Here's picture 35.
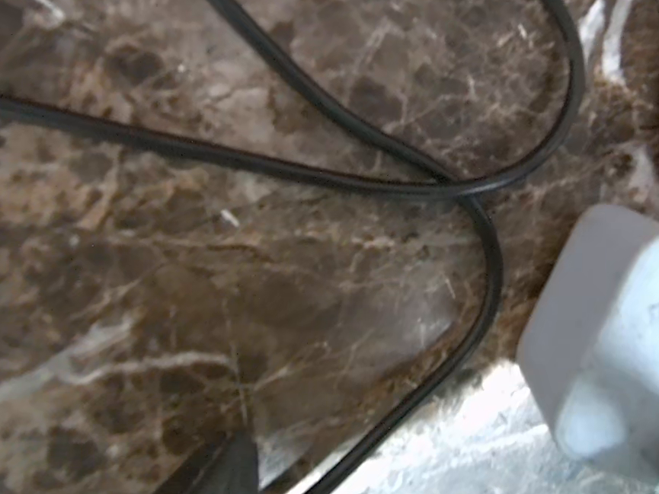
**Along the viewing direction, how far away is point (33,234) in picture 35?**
Approximately 10 centimetres.

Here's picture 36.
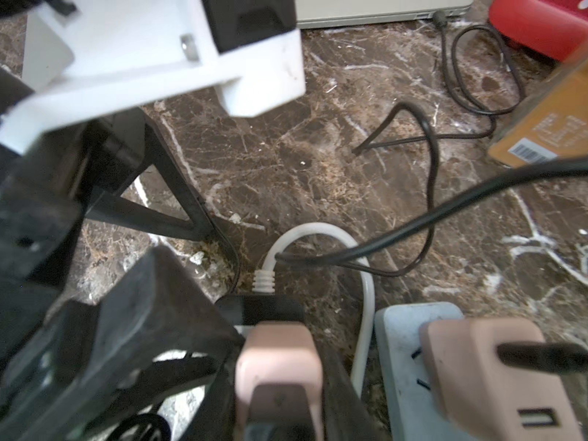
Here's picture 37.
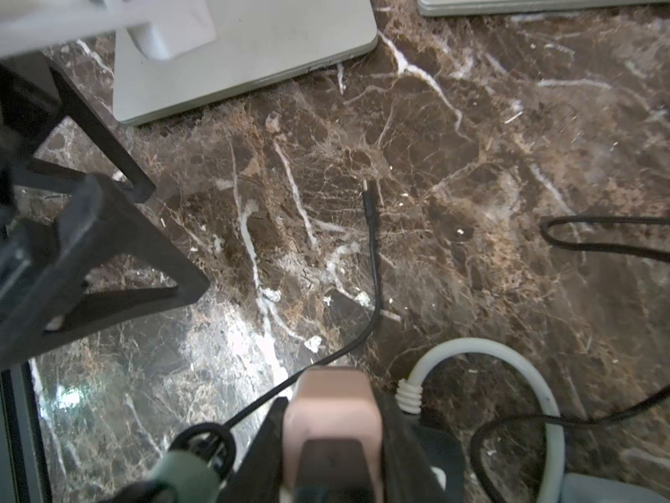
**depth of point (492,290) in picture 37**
16 centimetres.

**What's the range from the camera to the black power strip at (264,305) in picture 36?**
Around 12 centimetres.

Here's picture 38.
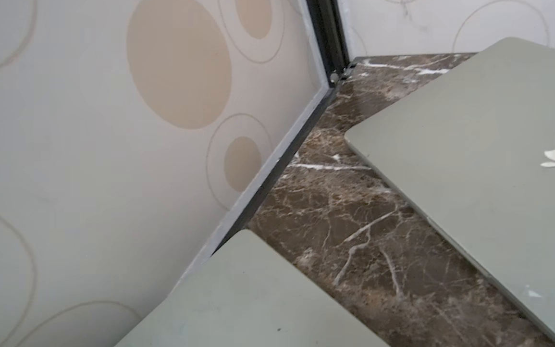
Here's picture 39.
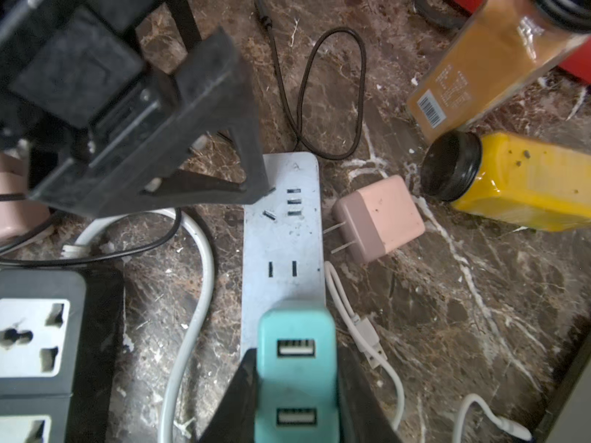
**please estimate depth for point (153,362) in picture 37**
It's roughly 19 centimetres from the lens.

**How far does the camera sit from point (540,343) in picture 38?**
About 14 centimetres.

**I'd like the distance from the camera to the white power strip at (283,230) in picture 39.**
Somewhere near 14 centimetres.

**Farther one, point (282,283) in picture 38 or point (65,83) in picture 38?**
Point (65,83) in picture 38, I'd say.

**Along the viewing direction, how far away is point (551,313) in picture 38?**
Depth: 13 centimetres.

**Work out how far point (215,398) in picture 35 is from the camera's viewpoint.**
That's 11 centimetres.

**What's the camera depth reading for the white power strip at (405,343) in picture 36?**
Estimated at 14 centimetres.

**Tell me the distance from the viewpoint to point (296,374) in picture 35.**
I'd say 11 centimetres.

